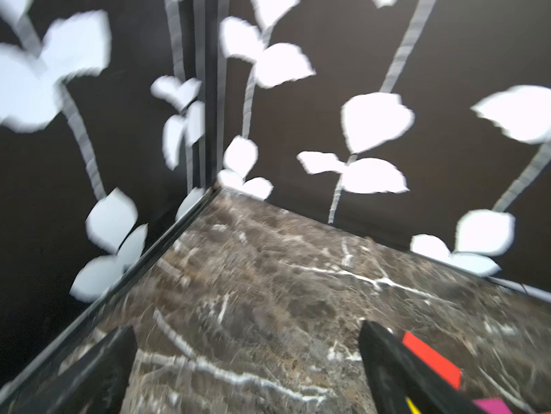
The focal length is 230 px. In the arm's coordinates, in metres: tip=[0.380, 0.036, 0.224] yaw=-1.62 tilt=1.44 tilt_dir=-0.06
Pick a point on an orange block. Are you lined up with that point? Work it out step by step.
Orange block: pixel (439, 360)
Going straight down, the gripper lands: below the image
Error right in the image ≈ 0.262 m
Error up in the image ≈ 0.082 m
Image right, in the arm's axes = (cos(yaw), sin(yaw)) = (cos(-1.62), sin(-1.62)) = (-0.049, -0.999)
Image up, in the arm's axes = (-sin(yaw), cos(yaw)) = (0.999, -0.049)
Move = error right · image right + error up · image up = 0.262 · (-0.049, -0.999) + 0.082 · (0.999, -0.049) = (0.069, -0.266) m
Target = tip + move = (0.380, 0.036) + (0.069, -0.266) = (0.449, -0.230) m
Distance to move = √(0.069² + (-0.266)²) = 0.275 m
Lined up (within 0.02 m)? 0.275 ≥ 0.02, so no
